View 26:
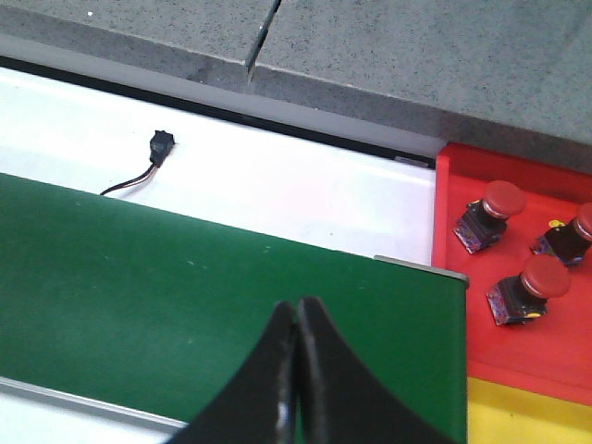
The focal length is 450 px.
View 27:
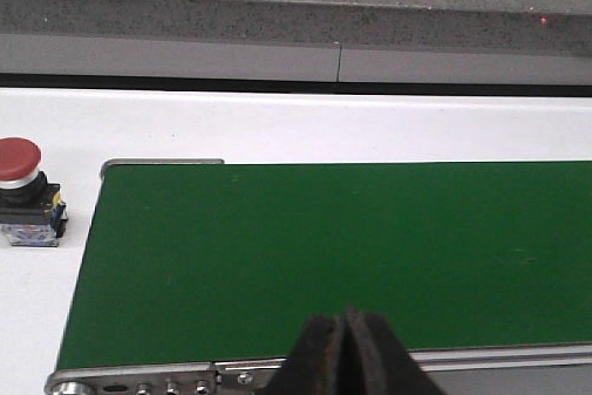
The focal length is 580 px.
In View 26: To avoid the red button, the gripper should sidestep left.
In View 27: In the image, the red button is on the left.
